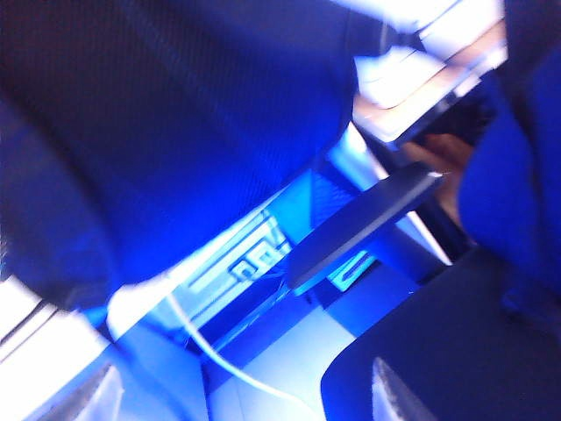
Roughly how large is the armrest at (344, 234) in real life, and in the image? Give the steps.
True size ≈ 25.4 cm
Endpoints: (287, 280), (429, 167)
Size in the image = √((429 - 287)² + (280 - 167)²) = 181 px
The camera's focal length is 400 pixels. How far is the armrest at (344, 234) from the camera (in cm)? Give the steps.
Distance from the camera = focal length × true size / size in the image = 400 × 25.4 / 181 = 56.1 cm
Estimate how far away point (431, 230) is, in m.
0.635
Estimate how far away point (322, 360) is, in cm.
125.7
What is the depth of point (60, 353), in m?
0.648
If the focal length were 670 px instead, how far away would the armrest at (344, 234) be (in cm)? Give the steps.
Distance from the camera = focal length × true size / size in the image = 670 × 25.4 / 181 = 94.0 cm
